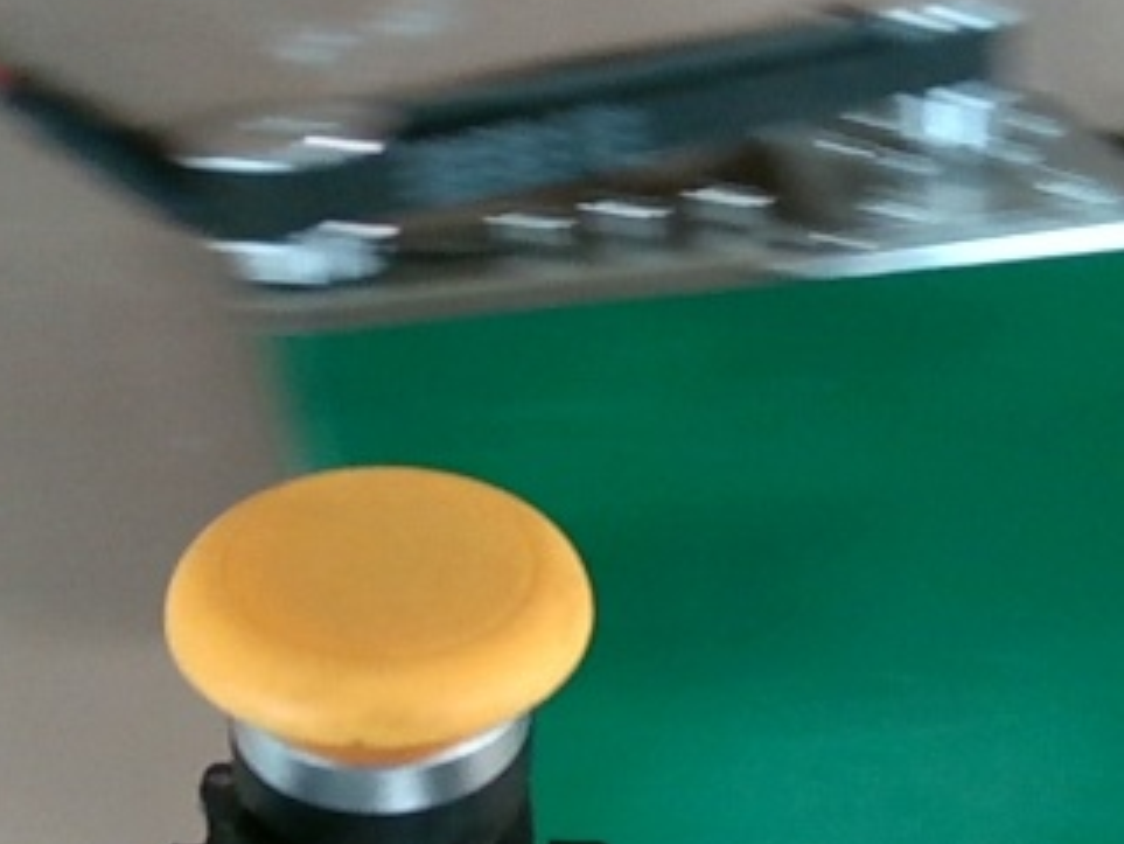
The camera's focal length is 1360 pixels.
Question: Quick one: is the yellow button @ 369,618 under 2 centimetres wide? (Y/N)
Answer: N.

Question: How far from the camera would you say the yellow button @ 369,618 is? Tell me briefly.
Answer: The depth at the yellow button @ 369,618 is 12.3 centimetres.

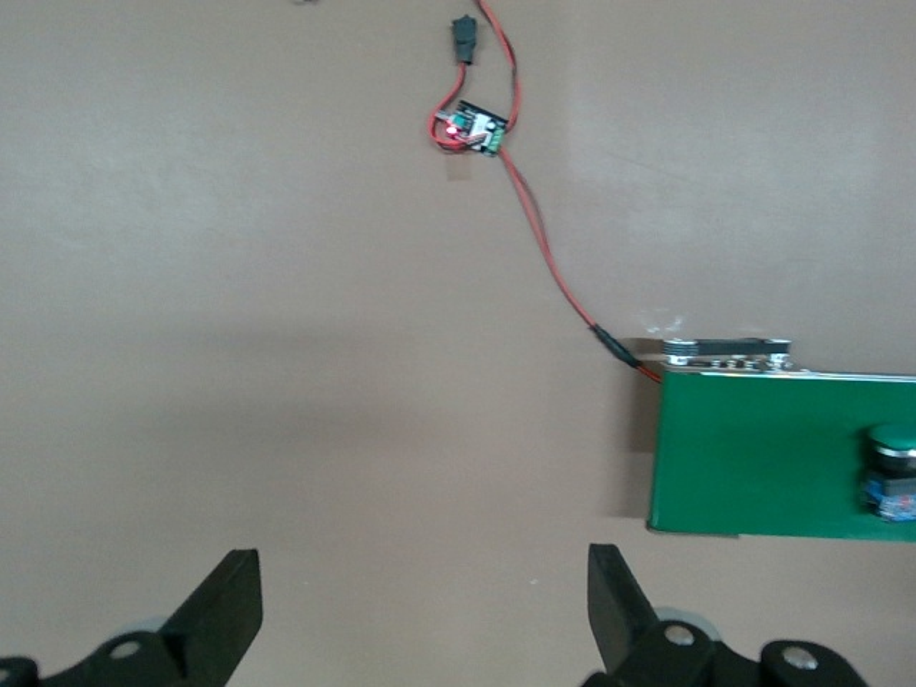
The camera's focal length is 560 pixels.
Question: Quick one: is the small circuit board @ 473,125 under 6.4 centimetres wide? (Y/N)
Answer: Y.

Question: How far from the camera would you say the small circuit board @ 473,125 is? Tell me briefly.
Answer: The depth at the small circuit board @ 473,125 is 50.4 centimetres.

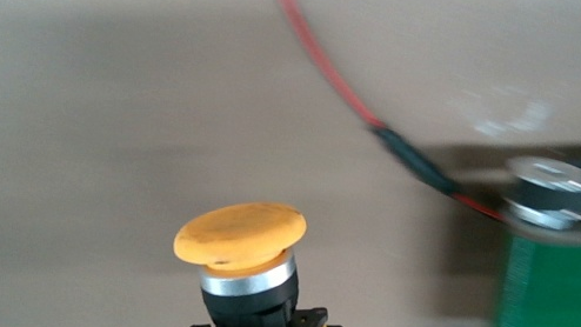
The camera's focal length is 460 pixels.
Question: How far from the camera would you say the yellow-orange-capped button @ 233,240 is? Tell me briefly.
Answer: The depth at the yellow-orange-capped button @ 233,240 is 12.8 centimetres.

